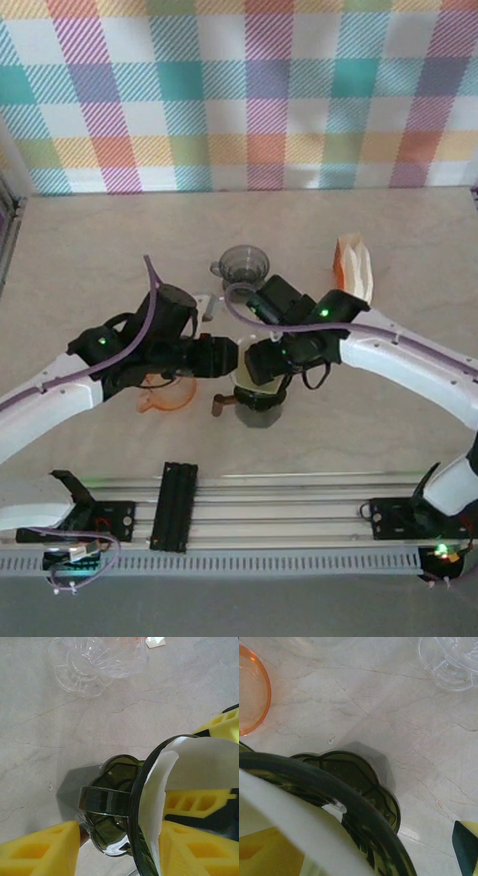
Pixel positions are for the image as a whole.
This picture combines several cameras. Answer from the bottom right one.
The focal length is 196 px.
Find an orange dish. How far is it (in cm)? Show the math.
Location: (240, 692)
Endpoints: (245, 647), (245, 734)
Size in the image = 734 − 647 = 87 px
Actual size ≈ 10.0 cm
Depth = focal length × actual size ÷ size in the image = 196 × 10.0 ÷ 87 = 22.5 cm
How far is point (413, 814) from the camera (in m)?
0.229
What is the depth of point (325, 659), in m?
0.217
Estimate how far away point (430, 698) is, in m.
0.211
